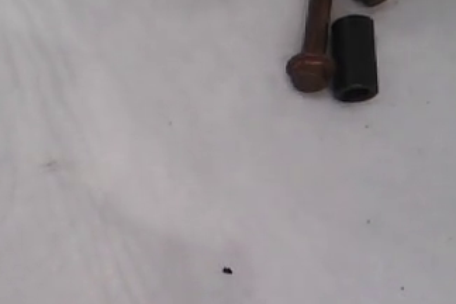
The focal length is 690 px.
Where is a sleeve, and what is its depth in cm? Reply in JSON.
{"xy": [355, 41], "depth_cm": 30.7}
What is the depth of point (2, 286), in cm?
25.5
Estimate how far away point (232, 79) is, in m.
0.31
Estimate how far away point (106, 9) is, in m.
0.31
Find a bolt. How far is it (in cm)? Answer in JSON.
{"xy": [315, 20], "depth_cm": 31.6}
